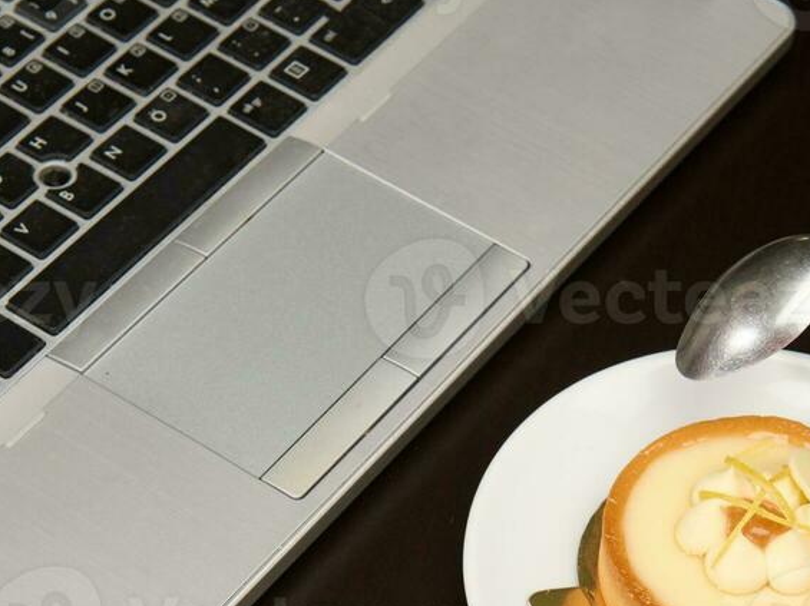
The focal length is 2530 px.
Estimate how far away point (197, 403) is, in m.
0.68
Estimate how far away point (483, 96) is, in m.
0.74
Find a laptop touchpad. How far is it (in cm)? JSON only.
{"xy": [290, 314], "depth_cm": 69.4}
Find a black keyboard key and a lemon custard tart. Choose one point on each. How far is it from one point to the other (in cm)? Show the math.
Black keyboard key: at (134, 227), depth ≈ 70.4 cm
Lemon custard tart: at (753, 556), depth ≈ 63.1 cm
Gap across the image ≈ 18.8 cm
Depth gap = 70.4 - 63.1 = 7.3 cm
Total distance = sqrt(gap across the image^2 + depth gap^2) = sqrt(18.8^2 + 7.3^2) = 20.2 cm
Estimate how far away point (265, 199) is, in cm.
71.6
